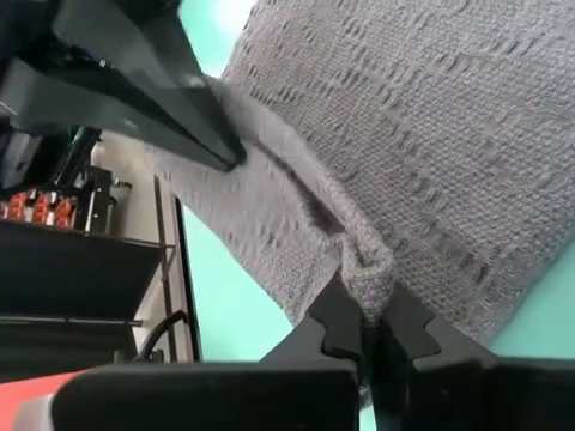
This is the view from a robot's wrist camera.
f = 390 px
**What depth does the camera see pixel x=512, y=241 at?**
99 mm

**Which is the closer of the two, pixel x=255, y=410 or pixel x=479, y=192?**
Pixel x=255, y=410

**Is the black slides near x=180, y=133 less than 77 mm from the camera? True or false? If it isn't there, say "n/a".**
n/a

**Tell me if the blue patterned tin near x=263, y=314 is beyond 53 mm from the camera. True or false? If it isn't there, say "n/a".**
n/a

